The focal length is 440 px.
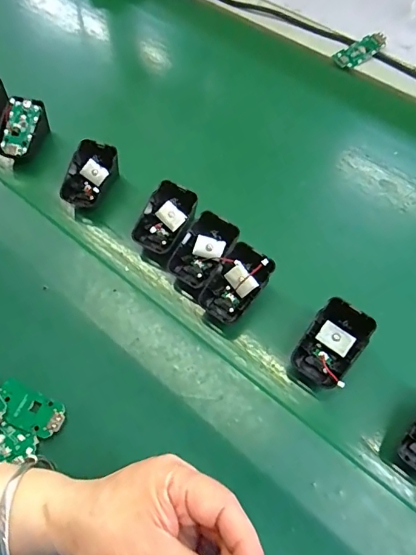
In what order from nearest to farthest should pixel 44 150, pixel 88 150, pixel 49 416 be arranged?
pixel 49 416, pixel 88 150, pixel 44 150

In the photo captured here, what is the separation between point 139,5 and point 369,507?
764 millimetres

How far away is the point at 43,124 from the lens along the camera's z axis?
0.505m

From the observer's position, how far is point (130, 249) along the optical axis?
1.459 feet

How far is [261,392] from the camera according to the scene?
1.181 feet

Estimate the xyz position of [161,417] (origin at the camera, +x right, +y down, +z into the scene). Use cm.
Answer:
(-3.8, 11.4, 35.7)

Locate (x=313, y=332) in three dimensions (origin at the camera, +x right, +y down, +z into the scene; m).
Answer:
(0.090, 0.047, 0.373)

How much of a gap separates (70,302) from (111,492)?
8.14 inches

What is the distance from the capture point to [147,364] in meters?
0.374

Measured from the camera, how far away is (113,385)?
1.203 ft

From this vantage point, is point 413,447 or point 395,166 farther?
point 395,166

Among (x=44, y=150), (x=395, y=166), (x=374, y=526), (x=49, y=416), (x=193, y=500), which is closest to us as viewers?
(x=193, y=500)

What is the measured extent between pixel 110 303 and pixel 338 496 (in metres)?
0.246

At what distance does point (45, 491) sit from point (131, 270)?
22.5cm

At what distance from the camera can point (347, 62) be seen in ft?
1.849

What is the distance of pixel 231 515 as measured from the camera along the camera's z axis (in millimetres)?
218

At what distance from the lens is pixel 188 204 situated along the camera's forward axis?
0.423 metres

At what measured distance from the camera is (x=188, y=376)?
36.7 centimetres

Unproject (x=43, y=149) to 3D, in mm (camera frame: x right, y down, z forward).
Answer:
(-192, -150, 511)

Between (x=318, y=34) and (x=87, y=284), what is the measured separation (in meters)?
0.446

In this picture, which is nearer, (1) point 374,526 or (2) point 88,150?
(1) point 374,526

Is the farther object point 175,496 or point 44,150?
point 44,150

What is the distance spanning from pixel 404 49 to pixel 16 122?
0.499m
